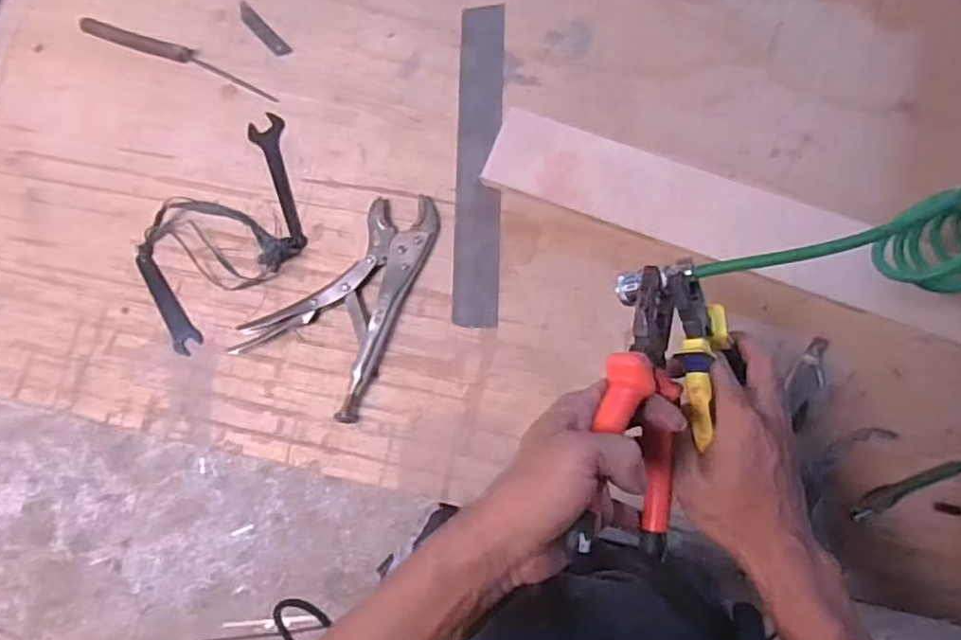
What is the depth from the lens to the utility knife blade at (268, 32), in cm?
70.8
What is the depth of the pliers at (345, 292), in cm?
63.0
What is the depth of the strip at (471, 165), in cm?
65.0
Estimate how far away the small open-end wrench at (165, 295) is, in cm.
64.3
